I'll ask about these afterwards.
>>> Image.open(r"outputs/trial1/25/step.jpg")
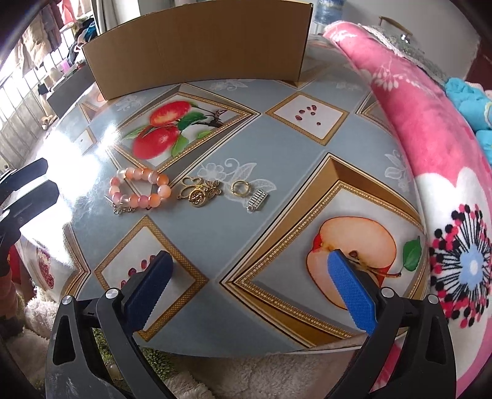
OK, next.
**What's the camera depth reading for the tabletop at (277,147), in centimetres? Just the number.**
15.1

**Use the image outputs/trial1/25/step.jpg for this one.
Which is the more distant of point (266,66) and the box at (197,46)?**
point (266,66)

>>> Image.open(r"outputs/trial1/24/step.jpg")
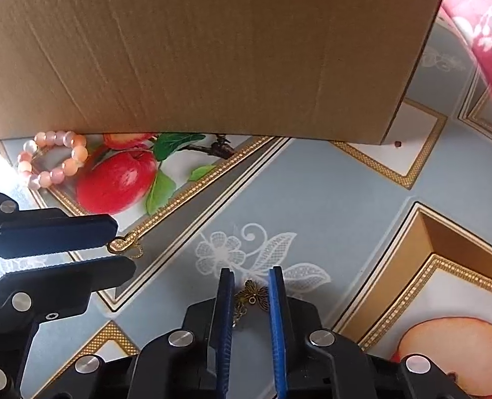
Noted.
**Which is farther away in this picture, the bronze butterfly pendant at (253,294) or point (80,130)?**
point (80,130)

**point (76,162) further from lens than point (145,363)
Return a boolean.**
True

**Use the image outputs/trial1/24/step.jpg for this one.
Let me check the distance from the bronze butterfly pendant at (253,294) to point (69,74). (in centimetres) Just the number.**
13.8

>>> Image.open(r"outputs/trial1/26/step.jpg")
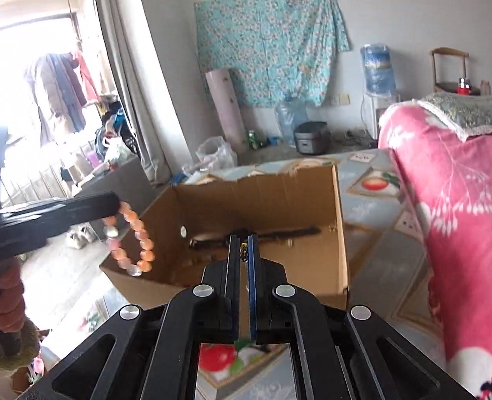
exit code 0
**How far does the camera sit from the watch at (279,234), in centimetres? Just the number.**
39.8

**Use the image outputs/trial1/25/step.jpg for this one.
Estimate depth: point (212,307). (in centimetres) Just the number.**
9.8

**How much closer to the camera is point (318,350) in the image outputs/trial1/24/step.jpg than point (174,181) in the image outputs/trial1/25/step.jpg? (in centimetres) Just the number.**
6.5

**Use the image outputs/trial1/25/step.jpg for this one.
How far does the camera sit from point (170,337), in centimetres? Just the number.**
8.7

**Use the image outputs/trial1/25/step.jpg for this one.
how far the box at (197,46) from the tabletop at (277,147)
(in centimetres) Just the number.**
15.9

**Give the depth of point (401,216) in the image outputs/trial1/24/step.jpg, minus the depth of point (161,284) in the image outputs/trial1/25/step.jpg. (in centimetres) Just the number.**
4.4

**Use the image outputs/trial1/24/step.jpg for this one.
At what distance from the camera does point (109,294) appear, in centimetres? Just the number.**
12.6

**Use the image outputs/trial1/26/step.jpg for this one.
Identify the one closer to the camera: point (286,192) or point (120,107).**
point (286,192)

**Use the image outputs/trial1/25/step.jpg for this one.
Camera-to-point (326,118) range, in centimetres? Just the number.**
16.7

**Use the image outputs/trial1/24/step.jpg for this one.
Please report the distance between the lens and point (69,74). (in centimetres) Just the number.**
12.8

